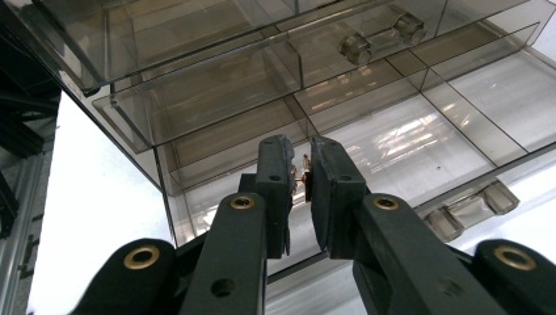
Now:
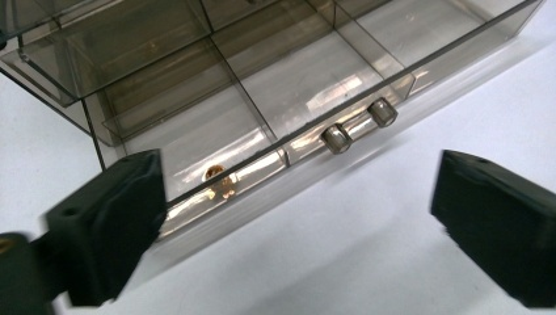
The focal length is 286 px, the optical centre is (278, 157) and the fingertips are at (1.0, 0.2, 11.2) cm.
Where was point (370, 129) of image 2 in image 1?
[485, 217]
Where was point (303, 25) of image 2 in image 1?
[387, 87]
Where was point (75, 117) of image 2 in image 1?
[145, 165]
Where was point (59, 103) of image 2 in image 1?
[133, 149]
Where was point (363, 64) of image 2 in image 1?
[456, 133]
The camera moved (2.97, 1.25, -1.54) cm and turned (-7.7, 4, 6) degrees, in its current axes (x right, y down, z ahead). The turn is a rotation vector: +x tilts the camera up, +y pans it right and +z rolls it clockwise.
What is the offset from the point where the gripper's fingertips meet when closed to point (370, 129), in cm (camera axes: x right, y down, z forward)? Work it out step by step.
In image 1: (485, 217)
Lens distortion: small
Corrected for the turn = (485, 217) rotated by (7.7, -4, -6) degrees = (456, 156)
Disparity in x = 456 - 370 = 86 px
Pixels from centre = 456 - 278 = 178 px
Depth = (focal length * move right - pixels from centre * move ahead) / disparity = (286 * 2.97 - 178 * (-1.54)) / 86 = (849.42 - (-274.12)) / 86 = 1123.54 / 86 = 13.1 cm
Right of the camera = (x - centre x) * depth / focal length = (370 - 278) * 13.1 / 286 = 4.2 cm
Down from the camera = (y - centre y) * depth / focal length = (129 - 157) * 13.1 / 286 = -1.3 cm
From the fingertips = (right, down, depth) - fingertips = (4.2, -1.3, 13.1) - (1.0, 0.2, 11.2) = (3.2, -1.5, 1.9) cm
Between the fingers? no
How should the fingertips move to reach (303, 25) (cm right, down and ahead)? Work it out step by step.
In image 1: (387, 87)
Lens distortion: small
Corrected for the turn = (387, 87) rotated by (7.7, -4, -6) degrees = (359, 36)
Disparity in x = 359 - 303 = 56 px
Pixels from centre = 359 - 278 = 81 px
Depth = (focal length * move right - pixels from centre * move ahead) / disparity = (286 * 2.97 - 81 * (-1.54)) / 56 = (849.42 - (-124.74)) / 56 = 974.16 / 56 = 17.4 cm
Right of the camera = (x - centre x) * depth / focal length = (303 - 278) * 17.4 / 286 = 1.5 cm
Down from the camera = (y - centre y) * depth / focal length = (25 - 157) * 17.4 / 286 = -8.0 cm
From the fingertips = (right, down, depth) - fingertips = (1.5, -8.0, 17.4) - (1.0, 0.2, 11.2) = (0.5, -8.2, 6.2) cm
Between the fingers? no
